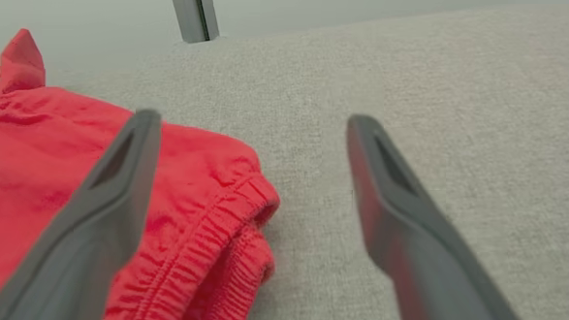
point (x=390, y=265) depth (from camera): 9 centimeters
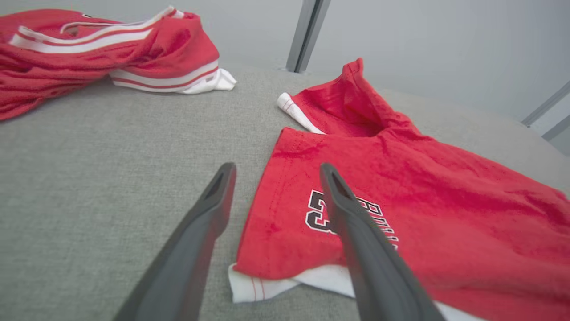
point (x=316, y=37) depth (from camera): 58 centimeters
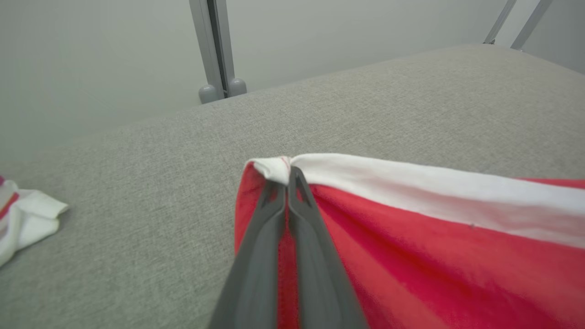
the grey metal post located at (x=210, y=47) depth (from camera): 44 centimeters
